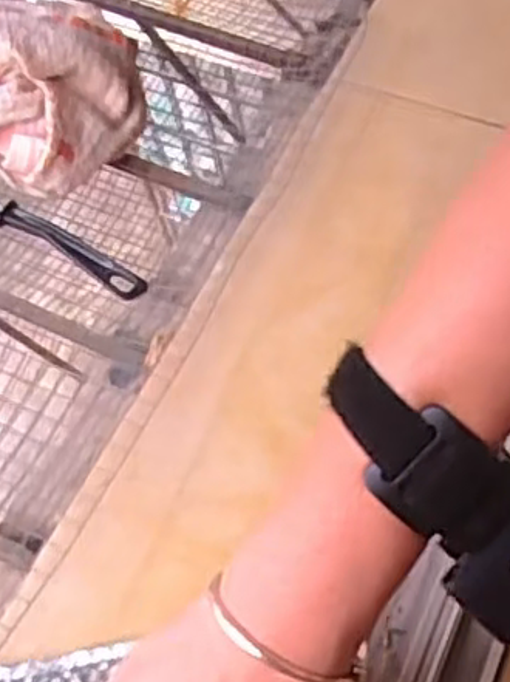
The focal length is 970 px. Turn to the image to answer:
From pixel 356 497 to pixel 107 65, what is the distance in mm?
339

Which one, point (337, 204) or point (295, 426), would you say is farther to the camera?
point (337, 204)

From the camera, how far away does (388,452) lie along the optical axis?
30.5 centimetres

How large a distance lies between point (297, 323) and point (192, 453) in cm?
8.3

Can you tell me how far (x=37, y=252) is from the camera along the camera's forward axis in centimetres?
55.8

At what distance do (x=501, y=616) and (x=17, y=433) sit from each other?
27.6cm

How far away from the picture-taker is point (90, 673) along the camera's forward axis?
0.432 metres

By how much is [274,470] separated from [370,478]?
157mm

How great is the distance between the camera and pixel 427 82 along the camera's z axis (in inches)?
21.81

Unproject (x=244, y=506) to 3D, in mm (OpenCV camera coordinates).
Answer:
(-4, 75, 456)

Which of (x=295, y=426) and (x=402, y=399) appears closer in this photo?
(x=402, y=399)

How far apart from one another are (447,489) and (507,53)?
13.84 inches

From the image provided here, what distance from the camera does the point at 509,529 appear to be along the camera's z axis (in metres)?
0.331

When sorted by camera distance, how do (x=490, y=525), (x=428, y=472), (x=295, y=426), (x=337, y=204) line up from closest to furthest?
(x=428, y=472) < (x=490, y=525) < (x=295, y=426) < (x=337, y=204)

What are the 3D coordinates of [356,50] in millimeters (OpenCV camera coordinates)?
(60, -173, 560)

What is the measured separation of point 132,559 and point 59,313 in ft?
0.483

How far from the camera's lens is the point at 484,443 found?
0.306m

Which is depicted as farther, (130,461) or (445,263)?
(130,461)

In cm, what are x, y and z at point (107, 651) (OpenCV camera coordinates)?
(-6.2, 13.1, 43.8)

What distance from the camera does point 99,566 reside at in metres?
0.460

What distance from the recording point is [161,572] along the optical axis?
1.484 feet

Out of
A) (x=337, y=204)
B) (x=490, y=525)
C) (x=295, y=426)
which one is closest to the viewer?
(x=490, y=525)

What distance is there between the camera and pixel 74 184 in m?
0.554
